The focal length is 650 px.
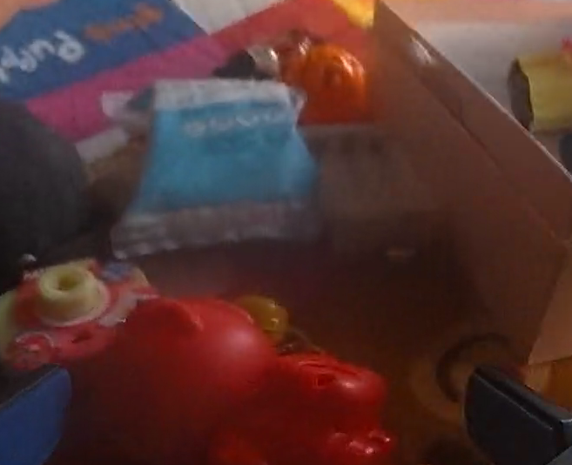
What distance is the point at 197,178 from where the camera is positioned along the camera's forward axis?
233mm

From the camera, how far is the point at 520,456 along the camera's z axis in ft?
0.367

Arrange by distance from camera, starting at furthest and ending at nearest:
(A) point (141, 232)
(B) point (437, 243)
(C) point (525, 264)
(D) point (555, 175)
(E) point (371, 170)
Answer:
1. (E) point (371, 170)
2. (B) point (437, 243)
3. (A) point (141, 232)
4. (C) point (525, 264)
5. (D) point (555, 175)

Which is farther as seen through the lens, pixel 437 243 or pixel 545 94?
pixel 545 94

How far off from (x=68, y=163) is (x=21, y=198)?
0.097 feet

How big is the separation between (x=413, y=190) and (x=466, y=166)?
0.113 feet

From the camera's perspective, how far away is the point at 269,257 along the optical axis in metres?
0.249

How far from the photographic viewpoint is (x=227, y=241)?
23.1 centimetres

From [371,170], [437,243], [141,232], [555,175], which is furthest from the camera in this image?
[371,170]

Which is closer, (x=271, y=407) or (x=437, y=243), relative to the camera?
(x=271, y=407)

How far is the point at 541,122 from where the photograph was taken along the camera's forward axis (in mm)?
320

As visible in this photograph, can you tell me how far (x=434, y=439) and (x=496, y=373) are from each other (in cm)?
6.4

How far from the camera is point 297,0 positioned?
41.9 centimetres

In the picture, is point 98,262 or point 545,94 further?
point 545,94

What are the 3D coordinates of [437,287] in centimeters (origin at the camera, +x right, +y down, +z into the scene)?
(5.6, 2.0, 23.6)

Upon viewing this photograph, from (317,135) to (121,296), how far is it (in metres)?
0.136

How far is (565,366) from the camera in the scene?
0.206m

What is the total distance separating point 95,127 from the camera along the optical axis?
12.76 inches

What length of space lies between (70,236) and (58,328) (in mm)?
46

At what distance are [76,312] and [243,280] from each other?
0.222 ft

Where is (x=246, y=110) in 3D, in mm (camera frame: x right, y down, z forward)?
(-16, -49, 260)

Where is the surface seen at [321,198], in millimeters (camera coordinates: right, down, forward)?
(14, -14, 258)

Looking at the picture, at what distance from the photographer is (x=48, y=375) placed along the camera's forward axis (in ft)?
0.403
